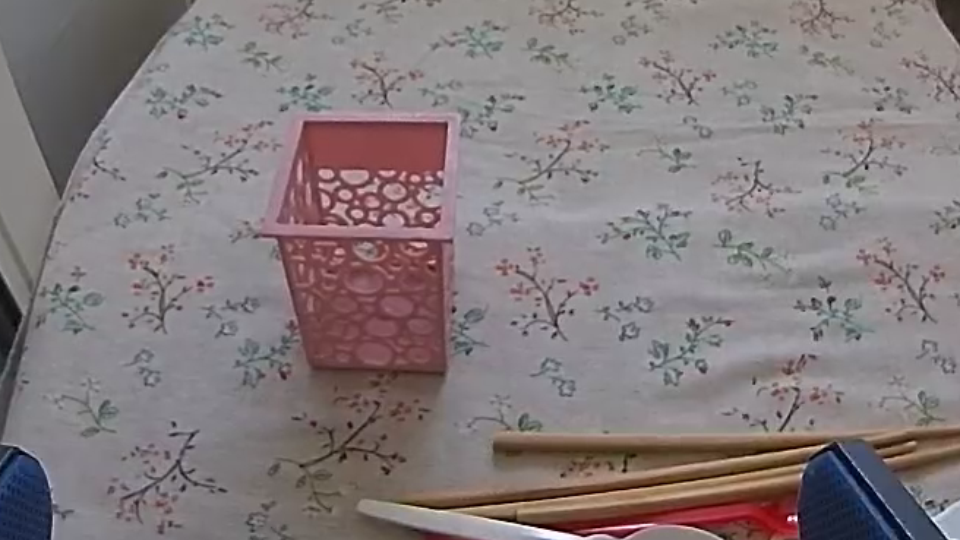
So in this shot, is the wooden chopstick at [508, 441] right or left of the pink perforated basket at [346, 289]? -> right
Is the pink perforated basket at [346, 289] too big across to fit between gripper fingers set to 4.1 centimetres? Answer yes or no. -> yes
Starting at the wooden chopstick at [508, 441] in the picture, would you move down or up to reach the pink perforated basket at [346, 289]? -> up
